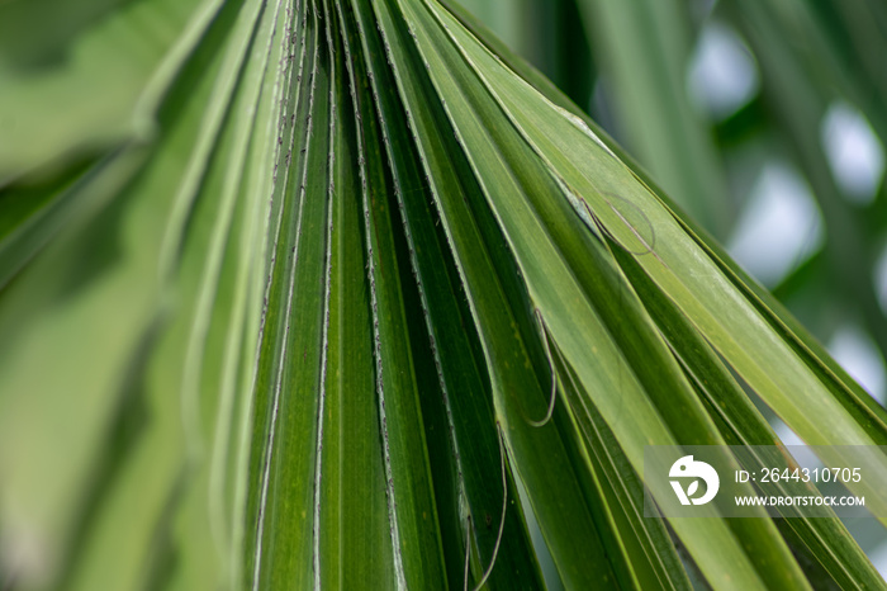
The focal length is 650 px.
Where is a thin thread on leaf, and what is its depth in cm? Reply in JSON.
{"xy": [550, 369], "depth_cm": 28.1}
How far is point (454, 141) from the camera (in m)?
0.314
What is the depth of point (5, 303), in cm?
14.9
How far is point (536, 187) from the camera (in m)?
0.291
